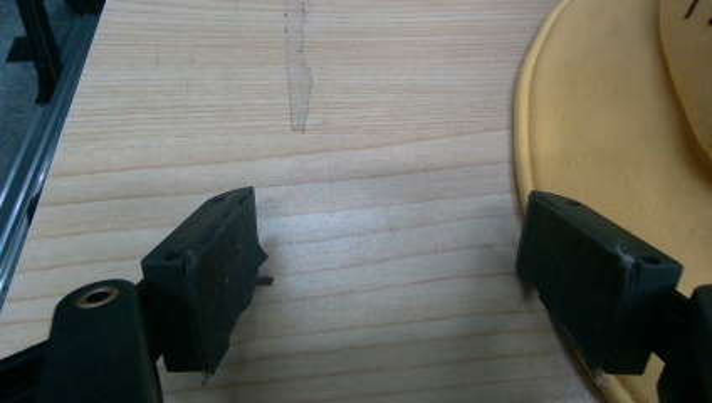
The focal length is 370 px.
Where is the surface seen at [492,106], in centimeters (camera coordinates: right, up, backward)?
(5.0, 3.5, -13.2)

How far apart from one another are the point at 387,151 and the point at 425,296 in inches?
1.94

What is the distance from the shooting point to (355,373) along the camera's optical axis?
0.090 metres

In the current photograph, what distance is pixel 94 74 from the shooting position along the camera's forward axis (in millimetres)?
139

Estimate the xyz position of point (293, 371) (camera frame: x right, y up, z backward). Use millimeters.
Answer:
(-16, -43, -91)

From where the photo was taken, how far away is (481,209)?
4.44 inches

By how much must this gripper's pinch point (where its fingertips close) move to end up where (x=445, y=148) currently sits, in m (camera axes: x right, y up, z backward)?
(0.021, 0.026, -0.010)

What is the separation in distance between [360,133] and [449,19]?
0.236 feet

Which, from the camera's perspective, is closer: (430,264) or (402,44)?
(430,264)

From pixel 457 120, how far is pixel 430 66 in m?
0.028

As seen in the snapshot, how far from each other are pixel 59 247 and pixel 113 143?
38mm

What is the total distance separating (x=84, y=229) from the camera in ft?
0.360

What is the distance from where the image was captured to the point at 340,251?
107 millimetres

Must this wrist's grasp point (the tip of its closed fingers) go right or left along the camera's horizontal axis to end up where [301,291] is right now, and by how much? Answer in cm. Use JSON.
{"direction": "left", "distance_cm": 2.5}

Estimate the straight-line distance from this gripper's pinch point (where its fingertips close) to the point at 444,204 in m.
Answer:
0.019

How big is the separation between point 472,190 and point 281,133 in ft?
0.220

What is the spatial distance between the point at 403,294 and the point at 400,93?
75 mm

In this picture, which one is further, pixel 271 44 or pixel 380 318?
pixel 271 44

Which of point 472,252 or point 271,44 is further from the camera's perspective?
point 271,44

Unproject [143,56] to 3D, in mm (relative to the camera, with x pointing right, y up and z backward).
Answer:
(-85, 58, -144)

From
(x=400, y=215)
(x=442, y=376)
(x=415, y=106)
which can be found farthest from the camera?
(x=415, y=106)

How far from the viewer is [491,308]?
98 millimetres

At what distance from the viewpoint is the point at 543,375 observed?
9.2 cm

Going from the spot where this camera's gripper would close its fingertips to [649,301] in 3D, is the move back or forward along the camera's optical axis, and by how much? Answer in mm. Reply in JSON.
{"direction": "back", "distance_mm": 54}

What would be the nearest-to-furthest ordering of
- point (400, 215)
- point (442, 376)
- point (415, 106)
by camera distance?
point (442, 376) < point (400, 215) < point (415, 106)

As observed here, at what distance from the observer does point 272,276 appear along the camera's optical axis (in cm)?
10.3

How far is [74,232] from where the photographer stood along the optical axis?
4.29 inches
